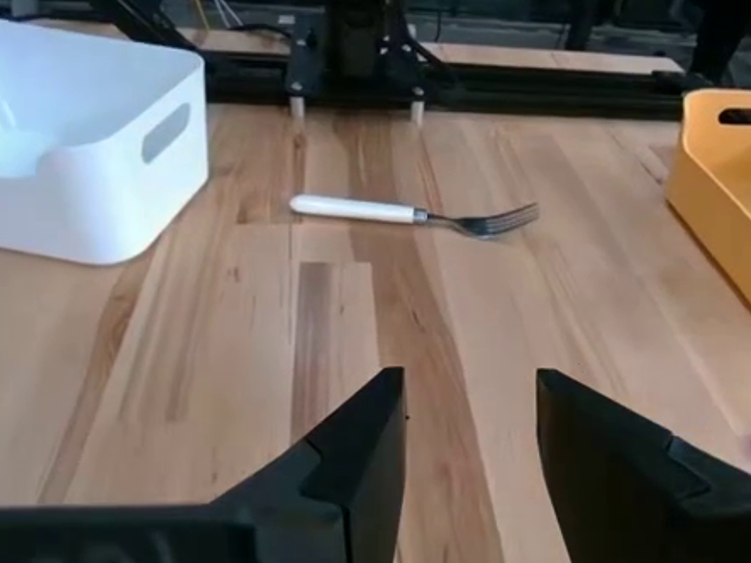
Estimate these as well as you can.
**Do your fingertips sit left of the white handle at (311, 206)? (Y/N)**
N

**Will the fingertips stop short of the white handle at (311, 206) if the gripper is pushed forward 60 centimetres? (Y/N)**
N

